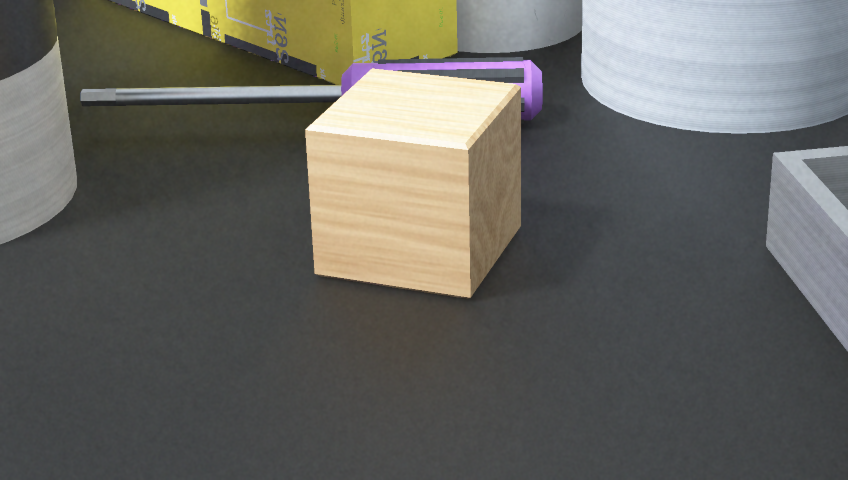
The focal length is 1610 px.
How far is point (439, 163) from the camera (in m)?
0.343
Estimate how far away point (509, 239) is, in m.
0.379
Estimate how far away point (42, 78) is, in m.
0.387
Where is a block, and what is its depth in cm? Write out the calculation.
Pixel: (415, 181)
Edge pixels: (401, 288), (424, 74)
Span in pixels = sqrt((424 - 401)**2 + (288 - 74)**2) = 215 px
True span ~ 5.1 cm
Distance = focal length * true span / span in pixels = 1610 * 5.1 / 215 = 38.2 cm
